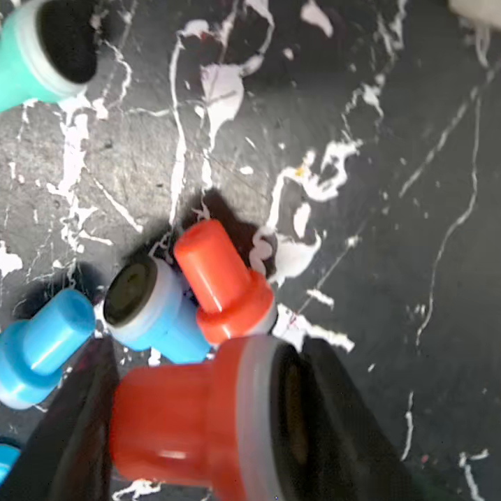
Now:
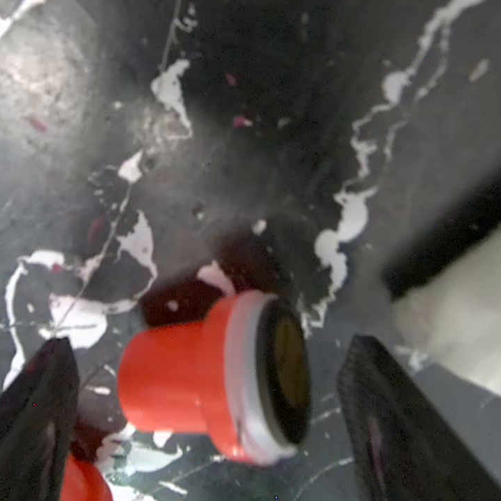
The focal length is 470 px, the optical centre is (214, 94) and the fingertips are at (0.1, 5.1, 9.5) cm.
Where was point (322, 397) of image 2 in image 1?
[422, 133]
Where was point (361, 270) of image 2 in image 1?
out of view
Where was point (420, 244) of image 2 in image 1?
out of view
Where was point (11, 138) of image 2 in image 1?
out of view
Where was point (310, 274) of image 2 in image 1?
out of view
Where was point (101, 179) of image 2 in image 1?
out of view
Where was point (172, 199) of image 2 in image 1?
out of view
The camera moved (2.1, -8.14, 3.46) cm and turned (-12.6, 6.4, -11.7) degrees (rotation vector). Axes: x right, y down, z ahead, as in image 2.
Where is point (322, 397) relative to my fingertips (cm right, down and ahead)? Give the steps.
Same point in image 1: (422, 133)
Lens distortion: small
Without the rotation = (422, 133) rotated by (12.6, -6.4, 11.7) degrees = (360, 65)
Shift in y = 65 − 397 = -332 px
Pixels from centre = 65 − 94 = -29 px
Depth = (focal length × move down − pixels from centre × move ahead) / shift = (470 × (-8.14) − (-29) × 3.46) / (-332) = (-3825.8 − (-100.34)) / (-332) = -3725.46 / (-332) = 11.2 cm
Right of the camera ≈ 2.6 cm
Down from the camera ≈ 6.8 cm
Offset = (right, down, depth) − fingertips = (2.6, 6.8, 11.2) − (0.1, 5.1, 9.5) = (2.5, 1.7, 1.7) cm
Between the fingers? no
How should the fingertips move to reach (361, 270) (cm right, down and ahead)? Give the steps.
Same point in image 1: out of view, so can't triangulate
Depth by eye ≈ 9.5 cm
Right of the camera ≈ 3.0 cm
Down from the camera ≈ 3.3 cm
Offset = (right, down, depth) − fingertips = (3.0, 3.3, 9.5) − (0.1, 5.1, 9.5) = (2.9, -1.8, 0.0) cm
Between the fingers? maybe
